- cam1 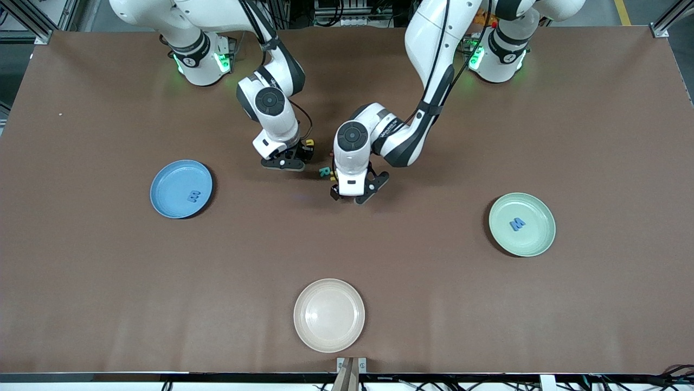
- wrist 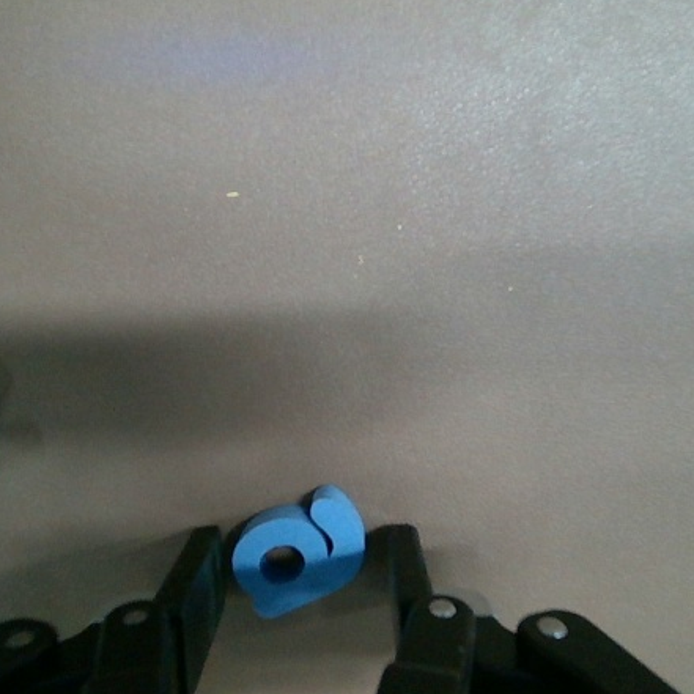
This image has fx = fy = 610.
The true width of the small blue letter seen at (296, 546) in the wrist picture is 1.0 inches.
